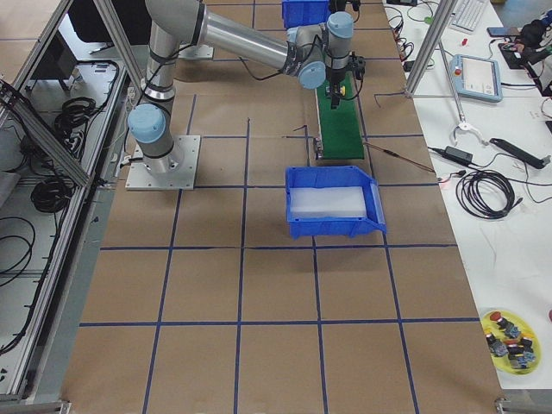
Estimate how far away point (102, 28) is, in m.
1.120
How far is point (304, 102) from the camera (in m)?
1.395
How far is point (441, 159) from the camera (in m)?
1.326
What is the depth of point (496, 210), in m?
1.198
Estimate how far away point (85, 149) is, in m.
2.100
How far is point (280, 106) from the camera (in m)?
1.385
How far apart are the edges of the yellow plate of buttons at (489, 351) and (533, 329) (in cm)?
18.1
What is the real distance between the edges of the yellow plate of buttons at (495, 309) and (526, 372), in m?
0.178
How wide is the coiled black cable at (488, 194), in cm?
21.1
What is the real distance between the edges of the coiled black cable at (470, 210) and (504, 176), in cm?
21.8
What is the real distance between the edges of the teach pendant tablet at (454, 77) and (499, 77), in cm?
22.2
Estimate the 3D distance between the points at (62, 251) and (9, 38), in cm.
111.4
